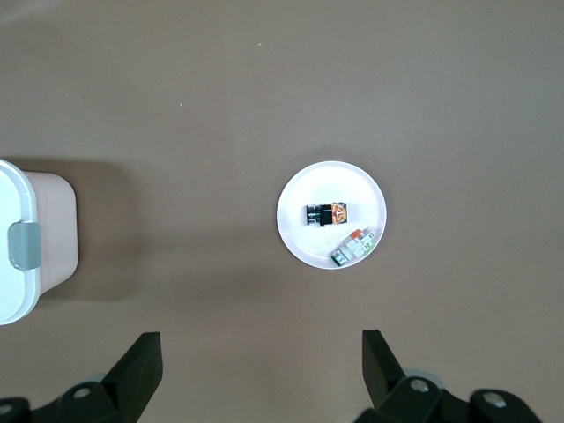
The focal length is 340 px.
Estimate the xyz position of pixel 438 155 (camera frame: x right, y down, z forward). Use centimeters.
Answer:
(26.5, -9.8, 58.3)

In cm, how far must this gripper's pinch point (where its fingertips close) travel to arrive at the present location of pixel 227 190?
45.9

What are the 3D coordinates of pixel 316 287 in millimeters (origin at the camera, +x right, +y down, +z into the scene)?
(59, 135, 617)

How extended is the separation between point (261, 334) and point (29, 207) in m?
0.420

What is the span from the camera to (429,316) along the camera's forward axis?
61.5cm

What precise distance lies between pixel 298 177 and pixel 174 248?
0.259 meters

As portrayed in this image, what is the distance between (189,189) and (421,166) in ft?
1.339

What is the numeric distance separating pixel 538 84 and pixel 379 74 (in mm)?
265

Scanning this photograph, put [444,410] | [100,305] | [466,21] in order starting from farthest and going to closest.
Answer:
1. [100,305]
2. [466,21]
3. [444,410]

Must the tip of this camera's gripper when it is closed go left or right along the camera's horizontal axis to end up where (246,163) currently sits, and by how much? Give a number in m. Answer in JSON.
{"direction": "left", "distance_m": 0.055}

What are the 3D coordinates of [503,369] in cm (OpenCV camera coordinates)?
(40.4, 28.8, 62.0)

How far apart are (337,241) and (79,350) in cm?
53.4

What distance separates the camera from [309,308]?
2.039 feet

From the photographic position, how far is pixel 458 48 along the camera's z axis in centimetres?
56.2

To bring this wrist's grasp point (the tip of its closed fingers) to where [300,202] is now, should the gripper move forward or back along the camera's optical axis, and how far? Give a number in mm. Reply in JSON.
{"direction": "forward", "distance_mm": 435}

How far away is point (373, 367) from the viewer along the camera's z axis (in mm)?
130

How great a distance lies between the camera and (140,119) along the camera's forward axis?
595 mm

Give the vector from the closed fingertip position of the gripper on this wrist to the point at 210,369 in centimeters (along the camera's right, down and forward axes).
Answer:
(-12.9, 23.8, 47.9)

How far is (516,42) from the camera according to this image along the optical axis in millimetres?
557

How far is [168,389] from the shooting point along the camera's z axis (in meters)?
0.651

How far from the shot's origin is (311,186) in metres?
0.595

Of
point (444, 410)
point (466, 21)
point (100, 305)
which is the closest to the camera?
point (444, 410)

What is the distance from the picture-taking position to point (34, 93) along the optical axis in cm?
59.7

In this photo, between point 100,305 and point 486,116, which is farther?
point 100,305

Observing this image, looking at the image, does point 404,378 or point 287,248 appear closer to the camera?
point 404,378

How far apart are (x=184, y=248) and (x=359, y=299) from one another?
33.0 cm
